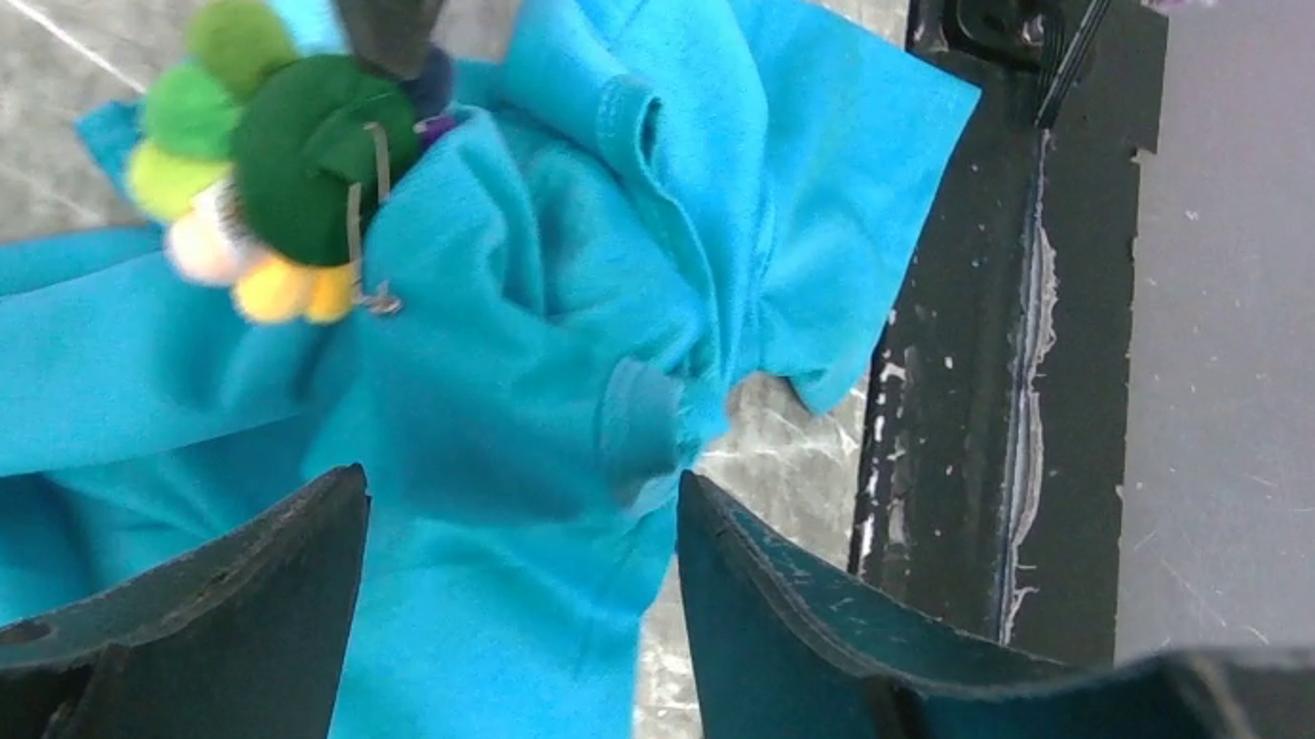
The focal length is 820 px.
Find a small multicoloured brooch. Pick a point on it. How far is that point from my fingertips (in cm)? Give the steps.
Where the fingertips would meet: at (521, 489), depth ≈ 14.9 cm
Small multicoloured brooch: at (285, 132), depth ≈ 15.3 cm
Forward = object depth - fingertip depth = 15.3 - 14.9 = 0.4 cm
Right of the fingertips ≈ -4.4 cm
Down from the fingertips ≈ -6.6 cm
Total distance = √(forward² + right² + down²) = √(0.4² + (-4.4)² + (-6.6)²) = 7.9 cm
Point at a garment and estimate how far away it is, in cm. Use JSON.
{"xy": [33, 416], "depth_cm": 18.6}
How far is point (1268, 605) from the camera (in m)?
0.34
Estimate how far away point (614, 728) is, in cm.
26.0
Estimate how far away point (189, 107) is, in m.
0.14
